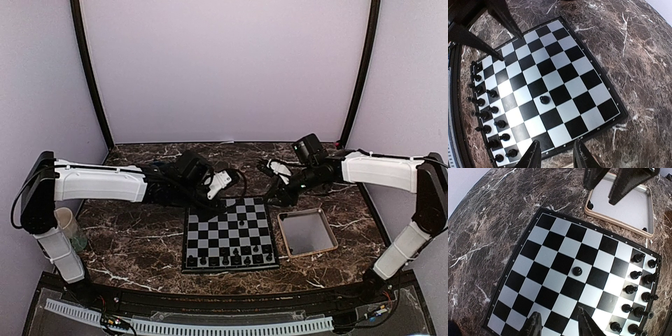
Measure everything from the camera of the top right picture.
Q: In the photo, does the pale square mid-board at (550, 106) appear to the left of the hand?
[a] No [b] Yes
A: [b]
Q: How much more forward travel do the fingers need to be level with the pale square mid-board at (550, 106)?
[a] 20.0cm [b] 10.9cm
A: [b]
